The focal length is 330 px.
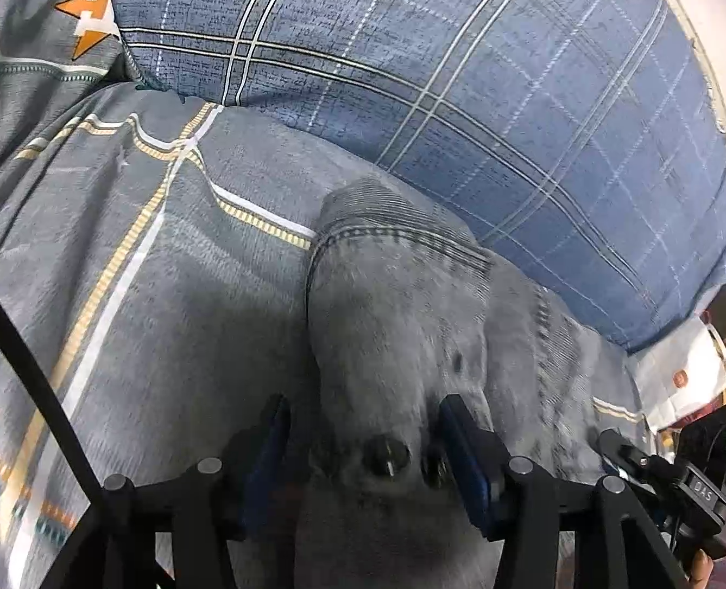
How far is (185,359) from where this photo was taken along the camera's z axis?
13.3 centimetres

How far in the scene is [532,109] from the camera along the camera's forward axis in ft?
0.821

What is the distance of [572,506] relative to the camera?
5.8cm

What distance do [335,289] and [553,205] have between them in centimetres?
30.7

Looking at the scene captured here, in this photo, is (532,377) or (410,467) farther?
(532,377)

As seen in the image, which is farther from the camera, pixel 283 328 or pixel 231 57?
pixel 231 57

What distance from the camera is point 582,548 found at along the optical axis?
0.050 metres

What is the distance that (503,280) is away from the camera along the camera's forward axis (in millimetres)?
169

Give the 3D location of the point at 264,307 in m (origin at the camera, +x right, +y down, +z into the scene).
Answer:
(-0.050, 0.006, 0.165)

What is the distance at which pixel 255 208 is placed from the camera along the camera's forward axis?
0.646ft

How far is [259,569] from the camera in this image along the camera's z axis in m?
0.099

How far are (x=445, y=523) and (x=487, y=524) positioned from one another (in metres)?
0.046

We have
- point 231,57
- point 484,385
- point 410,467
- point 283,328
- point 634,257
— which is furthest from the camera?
point 634,257

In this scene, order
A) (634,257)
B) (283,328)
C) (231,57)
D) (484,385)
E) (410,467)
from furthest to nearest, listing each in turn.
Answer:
1. (634,257)
2. (231,57)
3. (283,328)
4. (484,385)
5. (410,467)

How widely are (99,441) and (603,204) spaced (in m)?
0.489

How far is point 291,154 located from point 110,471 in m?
0.238

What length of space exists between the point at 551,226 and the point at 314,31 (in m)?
0.322

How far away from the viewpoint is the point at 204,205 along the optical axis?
0.170 metres

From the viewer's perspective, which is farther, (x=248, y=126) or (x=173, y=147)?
(x=248, y=126)

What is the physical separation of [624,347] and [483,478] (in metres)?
0.699

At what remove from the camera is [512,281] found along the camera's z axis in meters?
0.172

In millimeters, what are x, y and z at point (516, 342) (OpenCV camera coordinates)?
(77, 23, 154)

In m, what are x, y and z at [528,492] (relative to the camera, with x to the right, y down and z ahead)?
(0.039, 0.046, 0.061)
